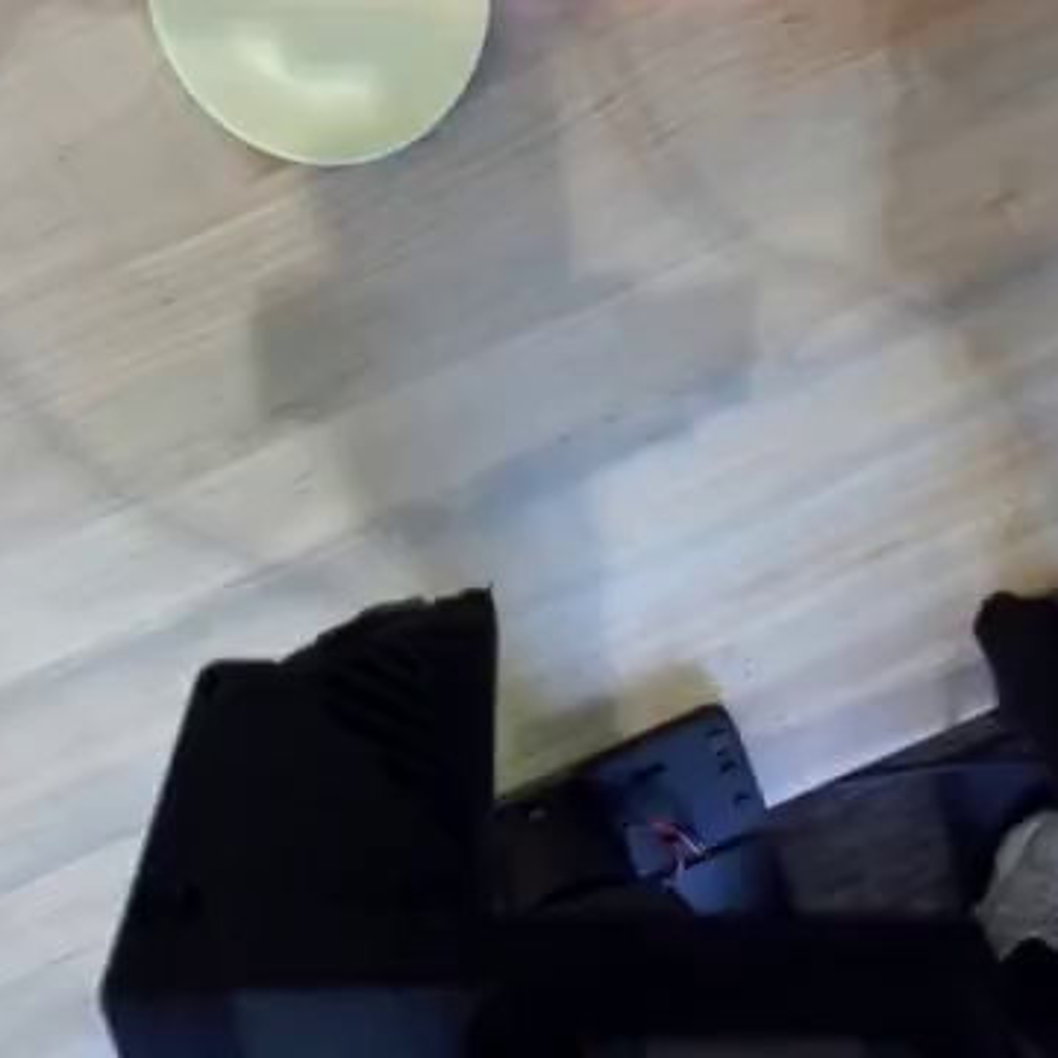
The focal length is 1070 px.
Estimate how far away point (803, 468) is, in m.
0.465
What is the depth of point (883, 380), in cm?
45.5
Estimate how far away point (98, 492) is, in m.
0.421
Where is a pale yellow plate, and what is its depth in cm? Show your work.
Location: (324, 60)
Endpoints: (180, 83), (468, 83)
Size in the image = 468 - 180 = 288 px
True size ≈ 10.0 cm
Depth = focal length * true size / size in the image = 1070 * 10.0 / 288 = 37.2 cm
